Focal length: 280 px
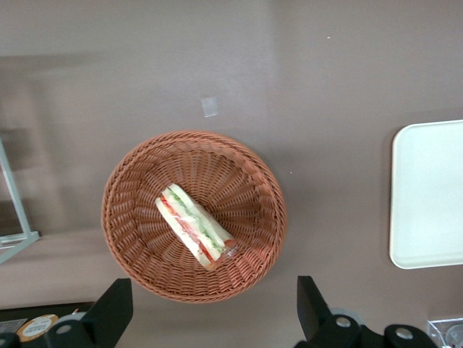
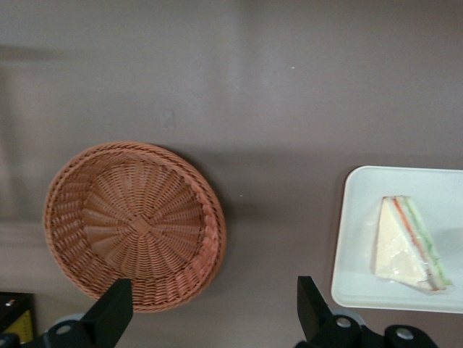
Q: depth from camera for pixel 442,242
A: 0.491 meters.
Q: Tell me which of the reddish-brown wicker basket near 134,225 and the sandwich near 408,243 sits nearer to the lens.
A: The sandwich.
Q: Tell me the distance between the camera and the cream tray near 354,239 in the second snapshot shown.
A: 0.496 meters.
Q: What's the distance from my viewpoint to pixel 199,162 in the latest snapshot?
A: 0.480 meters.
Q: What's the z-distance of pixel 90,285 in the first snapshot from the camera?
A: 0.541 meters.
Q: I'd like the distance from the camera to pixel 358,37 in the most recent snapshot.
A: 0.429 meters.
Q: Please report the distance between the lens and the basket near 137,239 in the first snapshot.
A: 0.501 meters.
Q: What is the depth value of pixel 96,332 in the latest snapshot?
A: 0.109 meters.
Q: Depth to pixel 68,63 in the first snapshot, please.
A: 0.456 meters.
